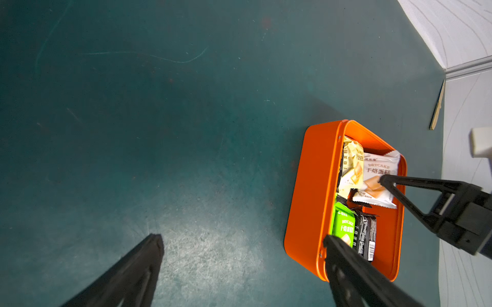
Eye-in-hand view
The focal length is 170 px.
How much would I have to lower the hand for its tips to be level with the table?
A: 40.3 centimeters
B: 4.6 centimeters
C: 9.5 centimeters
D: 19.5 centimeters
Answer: C
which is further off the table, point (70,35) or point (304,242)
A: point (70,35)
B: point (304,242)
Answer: B
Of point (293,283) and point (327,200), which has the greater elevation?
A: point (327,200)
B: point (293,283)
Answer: A
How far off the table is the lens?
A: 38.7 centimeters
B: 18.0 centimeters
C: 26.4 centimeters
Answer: B
